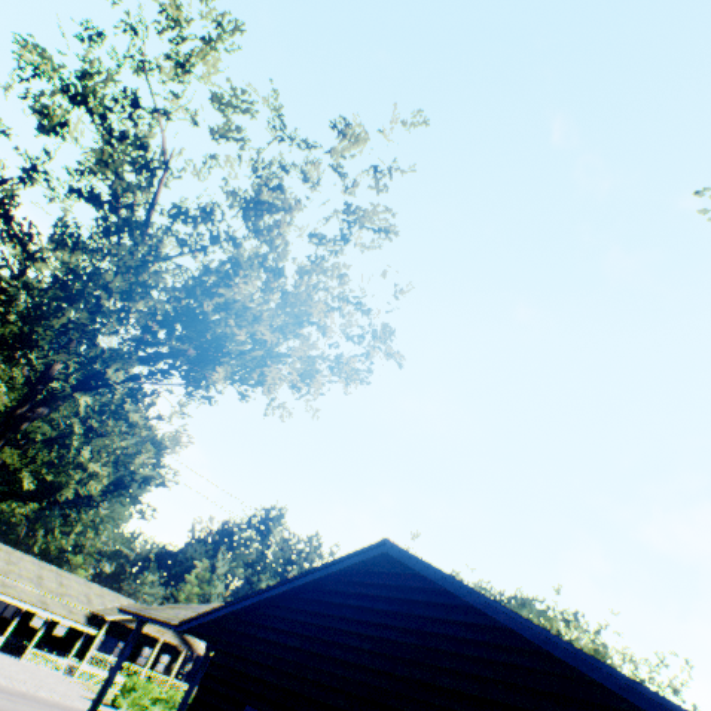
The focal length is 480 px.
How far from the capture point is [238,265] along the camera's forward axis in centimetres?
1441

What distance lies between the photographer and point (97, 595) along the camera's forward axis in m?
46.7

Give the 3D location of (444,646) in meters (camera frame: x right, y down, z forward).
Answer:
(1.41, 4.55, 7.15)

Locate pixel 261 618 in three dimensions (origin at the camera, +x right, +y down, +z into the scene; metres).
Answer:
(-2.09, 5.97, 10.72)

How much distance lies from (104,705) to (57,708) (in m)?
7.78

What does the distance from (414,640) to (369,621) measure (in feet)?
3.82

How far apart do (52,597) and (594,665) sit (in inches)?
1934

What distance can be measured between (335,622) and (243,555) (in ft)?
253

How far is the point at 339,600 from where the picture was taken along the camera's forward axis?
9.36 m

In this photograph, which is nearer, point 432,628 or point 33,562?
point 432,628

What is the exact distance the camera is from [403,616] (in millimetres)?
8038

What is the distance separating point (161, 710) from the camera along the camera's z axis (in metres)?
32.3

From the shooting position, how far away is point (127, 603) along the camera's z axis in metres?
49.3

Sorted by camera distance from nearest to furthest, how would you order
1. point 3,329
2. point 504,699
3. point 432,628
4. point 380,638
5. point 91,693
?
point 504,699
point 432,628
point 380,638
point 3,329
point 91,693

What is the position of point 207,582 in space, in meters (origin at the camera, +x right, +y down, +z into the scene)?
(-21.68, 33.93, 71.35)

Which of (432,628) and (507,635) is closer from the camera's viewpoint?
(507,635)

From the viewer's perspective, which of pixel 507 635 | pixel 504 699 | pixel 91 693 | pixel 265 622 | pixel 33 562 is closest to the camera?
pixel 504 699

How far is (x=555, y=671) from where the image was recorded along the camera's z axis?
5.83 m

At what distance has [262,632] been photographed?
10.3m

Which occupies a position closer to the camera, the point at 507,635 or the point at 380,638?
the point at 507,635

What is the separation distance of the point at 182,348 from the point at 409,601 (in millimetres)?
14386

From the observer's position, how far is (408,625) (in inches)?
309

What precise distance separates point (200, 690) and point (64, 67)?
14208 mm
